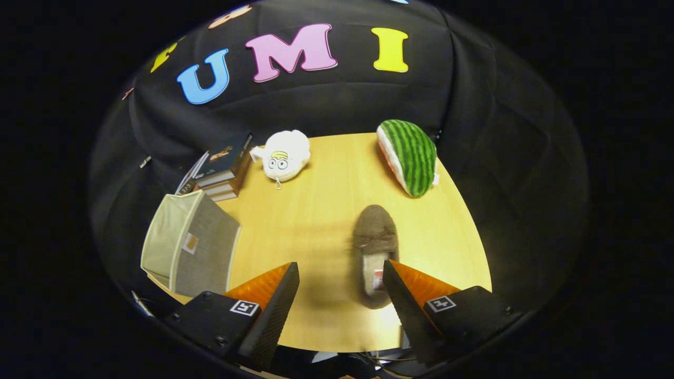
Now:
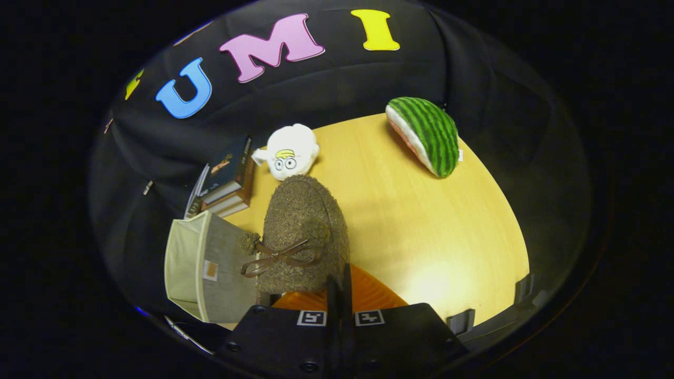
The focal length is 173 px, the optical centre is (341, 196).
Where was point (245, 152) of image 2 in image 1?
[244, 147]
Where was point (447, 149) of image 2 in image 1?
[422, 172]
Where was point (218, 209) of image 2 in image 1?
[209, 194]
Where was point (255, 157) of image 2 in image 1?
[252, 153]
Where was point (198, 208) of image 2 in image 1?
[190, 189]
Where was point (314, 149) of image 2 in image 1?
[306, 155]
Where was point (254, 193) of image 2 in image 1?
[244, 186]
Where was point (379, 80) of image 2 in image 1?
[381, 101]
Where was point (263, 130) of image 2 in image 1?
[264, 130]
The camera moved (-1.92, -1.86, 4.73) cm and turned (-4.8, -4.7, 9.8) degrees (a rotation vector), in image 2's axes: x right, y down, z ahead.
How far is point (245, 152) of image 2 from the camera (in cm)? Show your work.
In image 1: (244, 147)
Lens distortion: too large to triangulate
Depth ≈ 49.2 cm
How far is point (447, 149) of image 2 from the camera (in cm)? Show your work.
In image 1: (422, 172)
Lens distortion: too large to triangulate
Depth ≈ 31.7 cm
